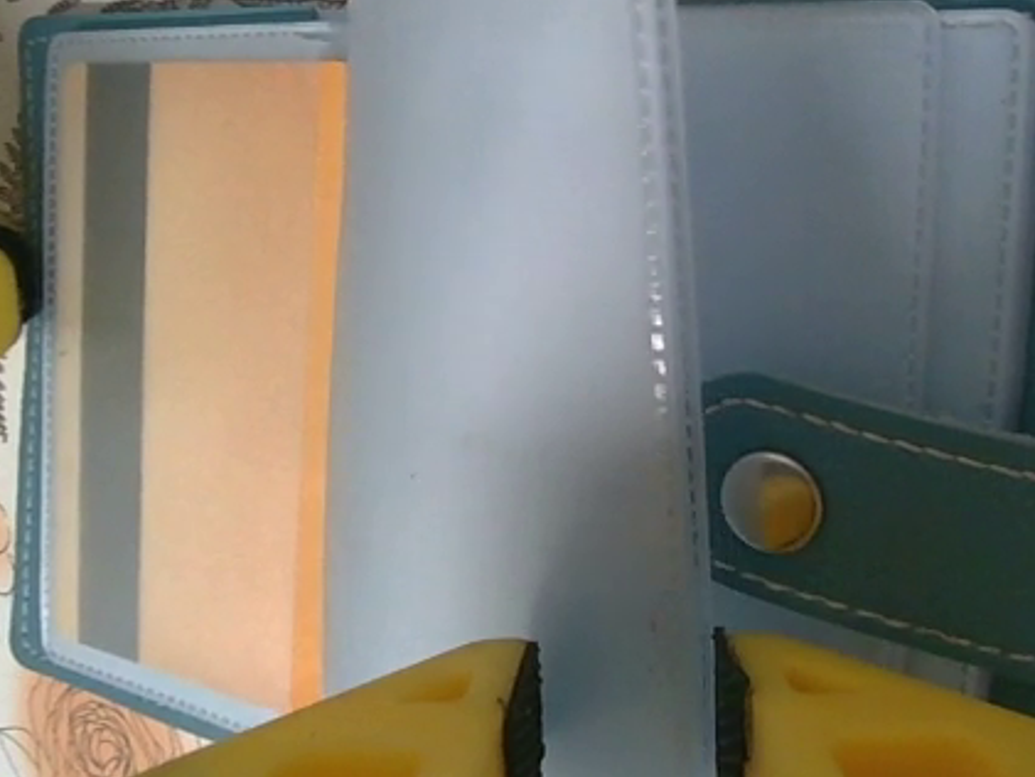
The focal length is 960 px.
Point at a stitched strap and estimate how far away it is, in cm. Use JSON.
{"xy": [1014, 554], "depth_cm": 8.6}
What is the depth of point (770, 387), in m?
0.094
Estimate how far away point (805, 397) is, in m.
0.092
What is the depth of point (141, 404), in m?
0.134
